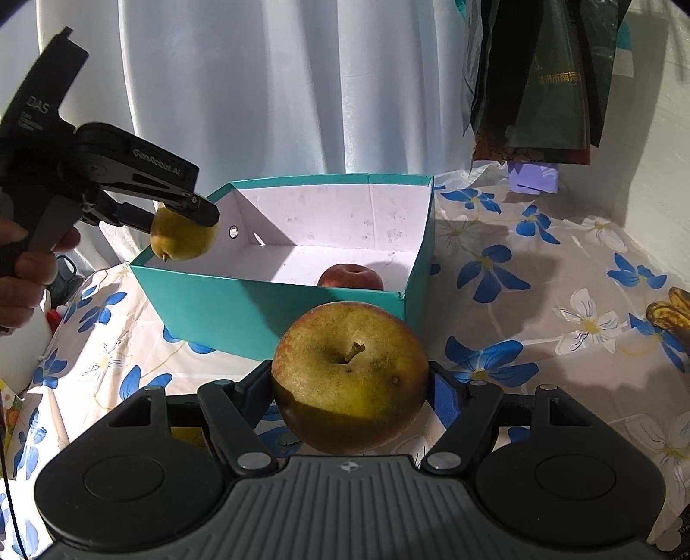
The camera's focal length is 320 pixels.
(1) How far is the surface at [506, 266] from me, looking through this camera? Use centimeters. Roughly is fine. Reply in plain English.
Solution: The z-distance from the camera to the surface at [506, 266] is 36 centimeters.
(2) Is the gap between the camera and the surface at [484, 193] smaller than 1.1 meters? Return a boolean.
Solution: true
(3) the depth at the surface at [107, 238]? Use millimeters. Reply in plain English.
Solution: The range from the camera to the surface at [107, 238] is 482 millimeters.
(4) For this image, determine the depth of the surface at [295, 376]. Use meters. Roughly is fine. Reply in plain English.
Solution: Looking through the camera, the surface at [295, 376] is about 0.11 meters away.
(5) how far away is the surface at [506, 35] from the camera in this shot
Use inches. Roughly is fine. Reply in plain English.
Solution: The surface at [506, 35] is at a depth of 9 inches.
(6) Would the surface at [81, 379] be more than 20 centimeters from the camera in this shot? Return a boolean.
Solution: true
